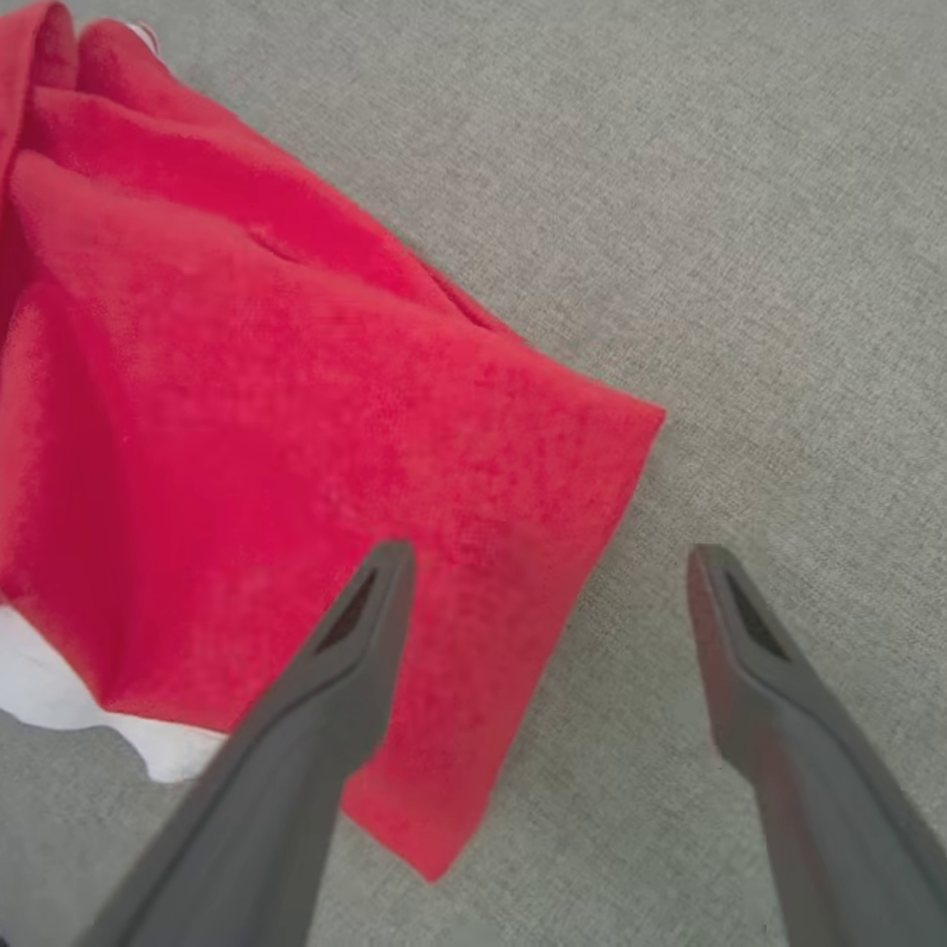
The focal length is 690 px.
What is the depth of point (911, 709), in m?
0.179
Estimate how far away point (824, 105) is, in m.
0.236
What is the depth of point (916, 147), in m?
0.232
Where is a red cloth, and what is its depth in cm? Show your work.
Pixel: (184, 395)
Endpoints: (49, 641), (358, 209)
Span in pixels = √((358 - 49)² + (641 - 209)²) = 531 px
Actual span ≈ 12.4 cm
Depth = focal length · actual span / span in pixels = 690 · 12.4 / 531 = 16.1 cm
